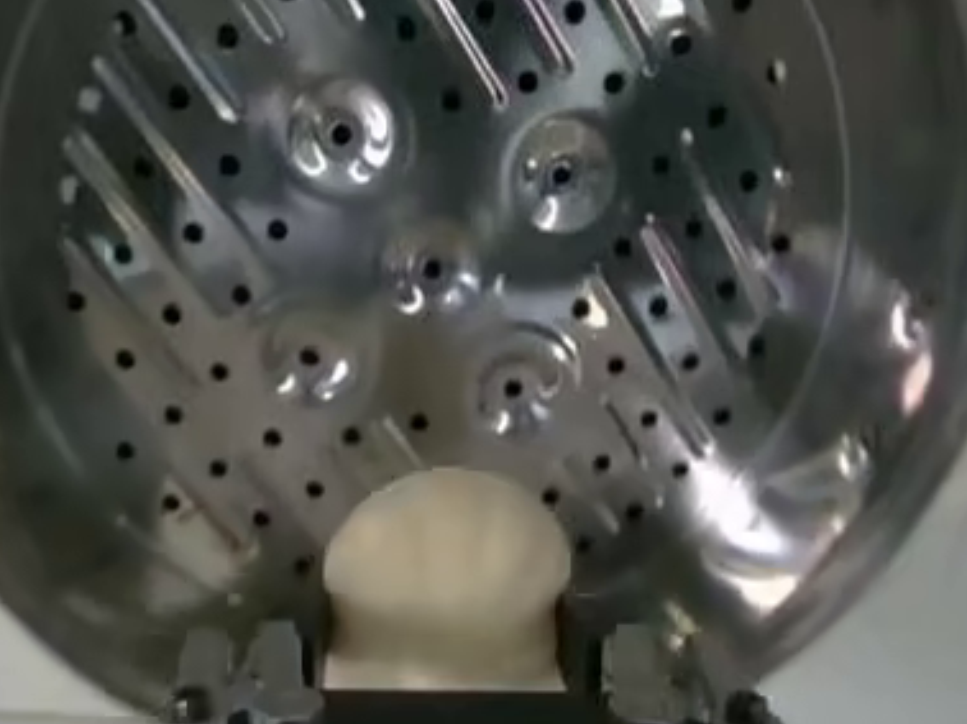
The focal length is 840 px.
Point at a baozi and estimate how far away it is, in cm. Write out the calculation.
Location: (441, 579)
Endpoints: (323, 576), (569, 576)
Span in the image = 569 − 323 = 246 px
Physical span ≈ 6.8 cm
Depth = focal length × physical span ÷ span in the image = 840 × 6.8 ÷ 246 = 23.2 cm
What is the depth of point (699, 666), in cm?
17.0
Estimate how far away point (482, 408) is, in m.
0.293
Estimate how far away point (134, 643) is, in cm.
24.7
